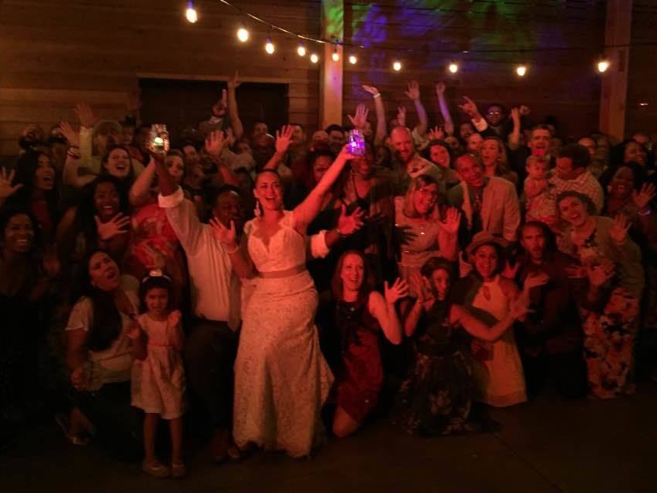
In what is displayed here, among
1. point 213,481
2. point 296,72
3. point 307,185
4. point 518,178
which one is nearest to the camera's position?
point 213,481

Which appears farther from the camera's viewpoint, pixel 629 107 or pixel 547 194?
pixel 629 107

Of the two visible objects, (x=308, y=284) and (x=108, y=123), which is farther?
(x=108, y=123)

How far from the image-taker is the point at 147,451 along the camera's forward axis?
12.0 ft

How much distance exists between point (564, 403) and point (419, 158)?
7.55 ft

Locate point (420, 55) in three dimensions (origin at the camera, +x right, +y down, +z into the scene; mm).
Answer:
(1279, -2673, 8850)

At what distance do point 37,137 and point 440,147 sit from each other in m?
3.79

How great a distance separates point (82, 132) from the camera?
535 cm

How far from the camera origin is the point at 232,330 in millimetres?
4093

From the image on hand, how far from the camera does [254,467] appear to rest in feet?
12.2

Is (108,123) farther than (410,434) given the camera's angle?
Yes

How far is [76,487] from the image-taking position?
3475mm

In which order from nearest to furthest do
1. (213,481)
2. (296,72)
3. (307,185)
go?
(213,481), (307,185), (296,72)

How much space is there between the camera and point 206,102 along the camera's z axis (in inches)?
326

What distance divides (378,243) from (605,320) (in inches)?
70.4

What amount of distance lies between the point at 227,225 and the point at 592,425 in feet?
9.21

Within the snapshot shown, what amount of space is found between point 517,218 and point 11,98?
234 inches

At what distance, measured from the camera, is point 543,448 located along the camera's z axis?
398 centimetres

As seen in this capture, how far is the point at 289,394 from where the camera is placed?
3845 mm

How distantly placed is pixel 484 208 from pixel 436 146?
0.92 meters

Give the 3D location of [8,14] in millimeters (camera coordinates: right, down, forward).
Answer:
(-3757, -2729, 7343)

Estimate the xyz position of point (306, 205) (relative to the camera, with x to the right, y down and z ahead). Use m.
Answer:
(-0.13, -0.25, 3.77)

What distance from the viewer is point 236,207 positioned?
417 centimetres
